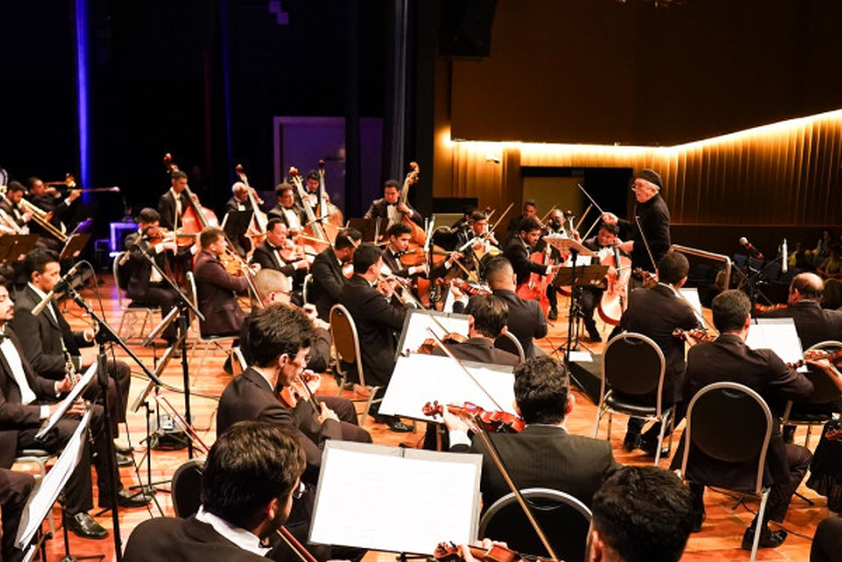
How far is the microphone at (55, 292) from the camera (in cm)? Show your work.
Edges: (31, 313), (85, 274)
Physical span across the view ≈ 30.3 cm
Apparent span = √((85 - 31)² + (313 - 274)²) = 67 px
Focal length ≈ 840 px
Distance = focal length × physical span / apparent span = 840 × 30.3 / 67 = 379.9 cm
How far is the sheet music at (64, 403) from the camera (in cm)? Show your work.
Edges: (98, 364), (39, 439)
Physical span across the view ≈ 36.2 cm
Apparent span = √((98 - 39)² + (439 - 364)²) = 95 px
Distance = focal length × physical span / apparent span = 840 × 36.2 / 95 = 320.1 cm
